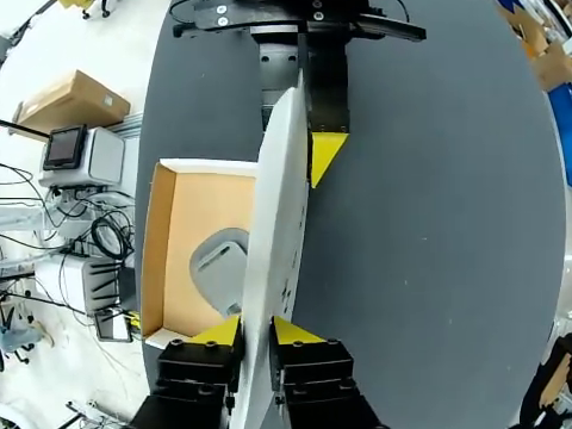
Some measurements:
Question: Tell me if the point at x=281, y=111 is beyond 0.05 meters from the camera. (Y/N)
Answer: Y.

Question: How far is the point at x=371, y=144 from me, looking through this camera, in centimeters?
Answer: Roughly 25.3 centimeters.

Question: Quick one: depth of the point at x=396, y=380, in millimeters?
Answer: It's roughly 238 millimeters from the lens.

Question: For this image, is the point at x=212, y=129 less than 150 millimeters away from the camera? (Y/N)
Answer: N.

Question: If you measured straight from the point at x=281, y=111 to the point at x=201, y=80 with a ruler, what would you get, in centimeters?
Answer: 22.4 centimeters

